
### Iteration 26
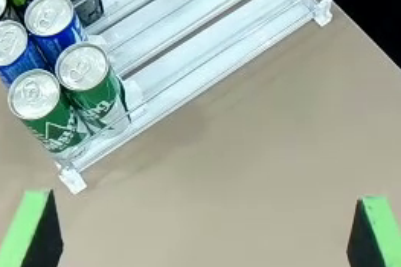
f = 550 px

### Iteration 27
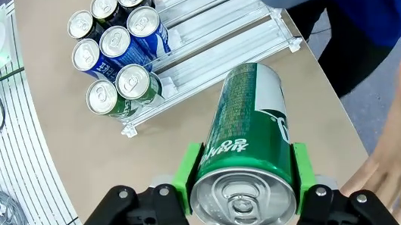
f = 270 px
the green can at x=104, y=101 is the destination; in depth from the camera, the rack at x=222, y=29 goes closer
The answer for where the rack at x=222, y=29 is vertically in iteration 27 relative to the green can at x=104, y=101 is up.
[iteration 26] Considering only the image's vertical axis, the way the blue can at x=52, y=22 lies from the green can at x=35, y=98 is up.
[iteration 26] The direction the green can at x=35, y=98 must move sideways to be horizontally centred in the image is right.
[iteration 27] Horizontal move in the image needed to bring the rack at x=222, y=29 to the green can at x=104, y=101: left.
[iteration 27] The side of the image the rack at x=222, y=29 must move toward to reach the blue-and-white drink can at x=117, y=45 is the left.
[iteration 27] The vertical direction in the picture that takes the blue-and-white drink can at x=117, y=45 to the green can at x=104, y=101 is down.
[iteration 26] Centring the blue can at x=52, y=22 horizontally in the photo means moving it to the right.
